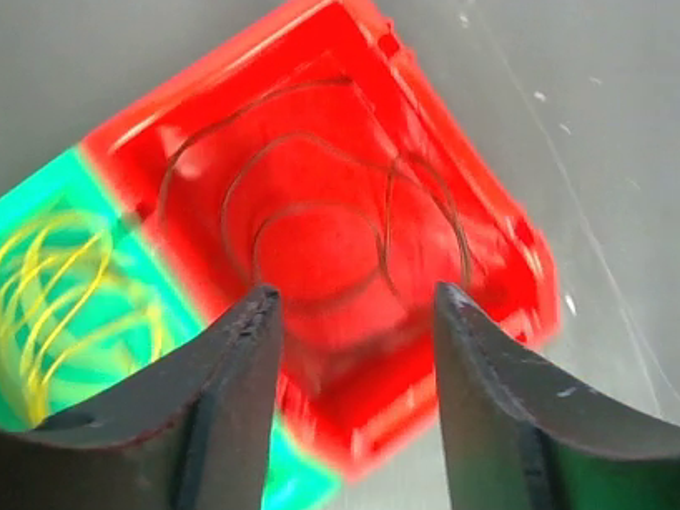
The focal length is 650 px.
### From the camera, how far is the surface at [323, 255]? Answer in a sentence.
From where the picture was taken, the surface at [323, 255] is about 12.7 inches away.

### How far away from the viewer does the surface at [59, 118] sit? Answer in a sentence.
From the lens, the surface at [59, 118] is about 12.3 inches away.

### If I'm looking through this camera, how far away is the surface at [499, 188]? Answer in a sentence.
From where the picture was taken, the surface at [499, 188] is about 9.8 inches away.

### Is the surface at [295, 135] less than 10 inches from the camera? Yes or no?
No

### Distance of the surface at [624, 185] from the lens? Answer in a sentence.
The estimated depth of the surface at [624, 185] from the camera is 13.0 inches.

### What is the distance between the surface at [624, 185] and the surface at [499, 188], measured point to point? Answer in a sentence.
Measured in 3D, the distance from the surface at [624, 185] to the surface at [499, 188] is 4.7 inches.

### Measure the surface at [323, 255] to the surface at [248, 90], straight line. Answer in a sentence.
The surface at [323, 255] and the surface at [248, 90] sit about 3.4 inches from each other.

